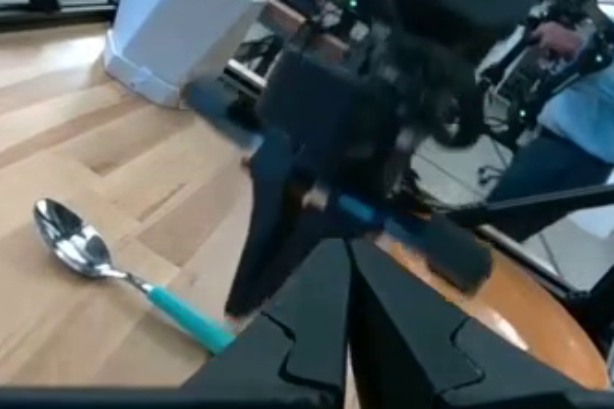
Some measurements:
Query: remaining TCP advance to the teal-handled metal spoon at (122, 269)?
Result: roughly 23.8 centimetres
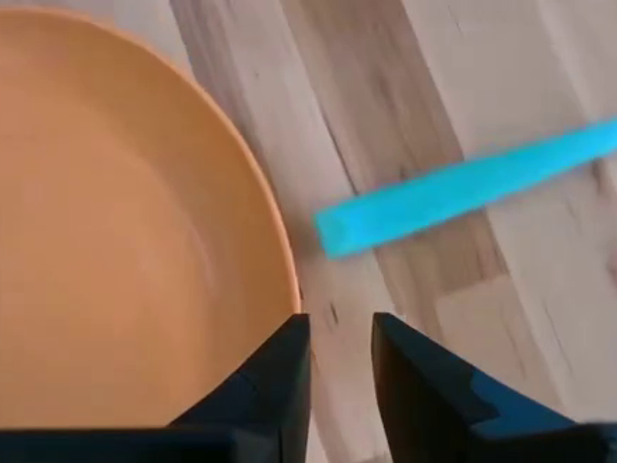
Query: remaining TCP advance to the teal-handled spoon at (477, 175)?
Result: roughly 6.8 centimetres
